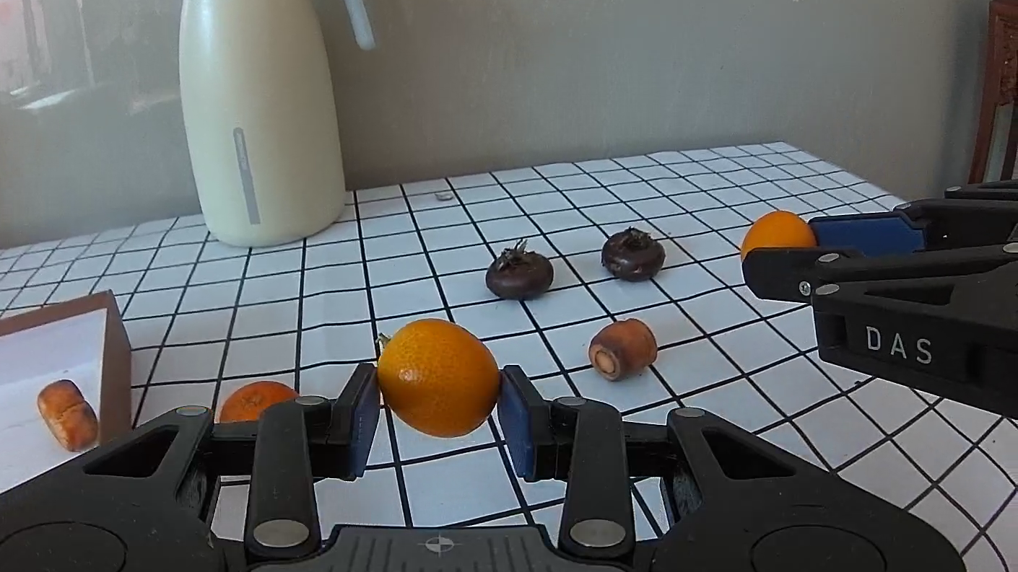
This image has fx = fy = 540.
Which is horizontally closer to the right edge of the image, the small orange fruit at column 438, row 376 or the tangerine at column 250, row 396?
the small orange fruit

Rebuilding this photo as paper cutout layers, should the small orange fruit at column 438, row 376 be placed behind the tangerine at column 250, row 396?
no

Working leftmost-first in the camera view, which should be grasped before the other, the tangerine at column 250, row 396 or the small orange fruit at column 438, row 376?
the tangerine

A laser rangefinder at the camera fires one pulse that strikes both the small orange fruit at column 438, row 376 and the tangerine at column 250, row 396. Does the reflection off the small orange fruit at column 438, row 376 come back later?
no

